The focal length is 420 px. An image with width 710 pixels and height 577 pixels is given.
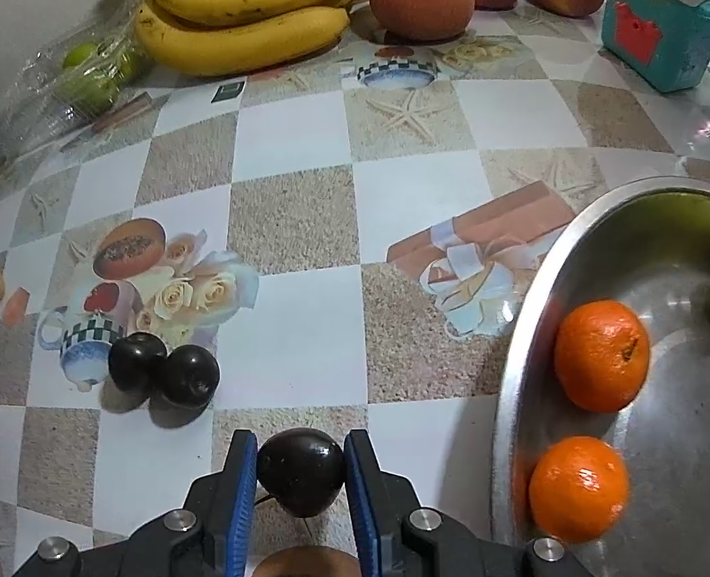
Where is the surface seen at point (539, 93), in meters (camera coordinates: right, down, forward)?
(0.117, -0.122, 0.220)

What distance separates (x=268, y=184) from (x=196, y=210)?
0.04 metres

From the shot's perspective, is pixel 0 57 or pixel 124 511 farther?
pixel 0 57

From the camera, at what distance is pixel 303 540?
13.7 centimetres

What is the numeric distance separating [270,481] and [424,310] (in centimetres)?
9.5

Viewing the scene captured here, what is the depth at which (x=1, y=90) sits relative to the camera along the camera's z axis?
0.34m

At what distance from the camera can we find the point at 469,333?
0.17 m

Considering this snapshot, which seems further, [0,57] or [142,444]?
[0,57]

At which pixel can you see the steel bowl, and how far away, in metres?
[535, 345], 0.128 metres

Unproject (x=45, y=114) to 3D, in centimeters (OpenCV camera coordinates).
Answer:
(-27.3, -17.3, 27.9)

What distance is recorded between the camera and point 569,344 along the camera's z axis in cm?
13.1

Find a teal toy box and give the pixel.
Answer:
(660, 30)

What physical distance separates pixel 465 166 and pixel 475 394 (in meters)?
0.11

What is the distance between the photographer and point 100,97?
0.28 m

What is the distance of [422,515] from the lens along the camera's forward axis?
76mm

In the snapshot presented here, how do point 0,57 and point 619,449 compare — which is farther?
point 0,57

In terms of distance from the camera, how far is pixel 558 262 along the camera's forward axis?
0.14 m

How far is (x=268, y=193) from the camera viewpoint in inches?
8.36

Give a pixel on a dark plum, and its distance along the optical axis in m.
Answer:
[299, 471], 0.108 m

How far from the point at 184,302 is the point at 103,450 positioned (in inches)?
3.36
